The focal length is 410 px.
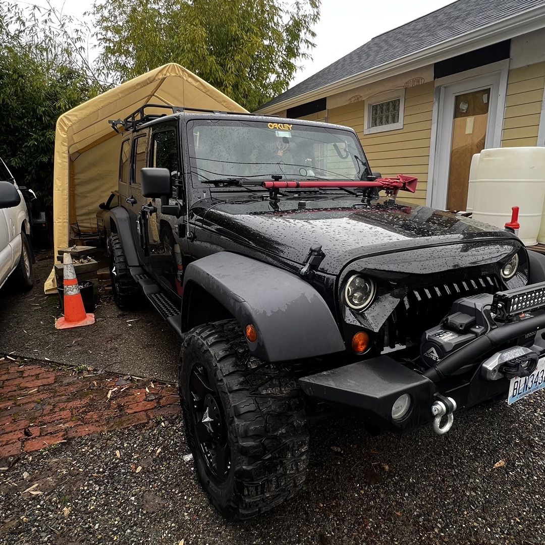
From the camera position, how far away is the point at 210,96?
6008 mm

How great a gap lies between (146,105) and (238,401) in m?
3.63

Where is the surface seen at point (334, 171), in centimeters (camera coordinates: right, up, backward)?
(48, 78, -321)

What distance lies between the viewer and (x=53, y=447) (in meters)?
2.42

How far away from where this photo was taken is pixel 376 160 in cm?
850

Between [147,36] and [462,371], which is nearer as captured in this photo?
[462,371]

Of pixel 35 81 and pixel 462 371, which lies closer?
pixel 462 371

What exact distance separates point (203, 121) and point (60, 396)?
2.22 metres

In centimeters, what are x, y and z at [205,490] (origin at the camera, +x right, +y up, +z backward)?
(-32, -105, -199)

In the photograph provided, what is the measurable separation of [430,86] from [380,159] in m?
1.73

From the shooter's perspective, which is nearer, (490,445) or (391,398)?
(391,398)

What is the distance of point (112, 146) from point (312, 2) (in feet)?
35.3

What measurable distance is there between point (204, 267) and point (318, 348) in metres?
0.80

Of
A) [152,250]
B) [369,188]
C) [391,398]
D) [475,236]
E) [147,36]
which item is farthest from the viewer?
[147,36]

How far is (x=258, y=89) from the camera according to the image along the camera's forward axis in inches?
523

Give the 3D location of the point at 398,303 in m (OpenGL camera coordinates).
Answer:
(0.52, -0.13, -1.70)

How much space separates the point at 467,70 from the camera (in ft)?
20.3

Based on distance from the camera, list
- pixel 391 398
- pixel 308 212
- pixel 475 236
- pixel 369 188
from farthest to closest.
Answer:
pixel 369 188 → pixel 308 212 → pixel 475 236 → pixel 391 398

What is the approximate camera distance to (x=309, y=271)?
5.57 feet

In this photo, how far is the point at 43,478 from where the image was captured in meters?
2.18

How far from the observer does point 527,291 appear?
5.55ft

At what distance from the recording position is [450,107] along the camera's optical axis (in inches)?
265

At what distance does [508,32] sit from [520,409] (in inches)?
190
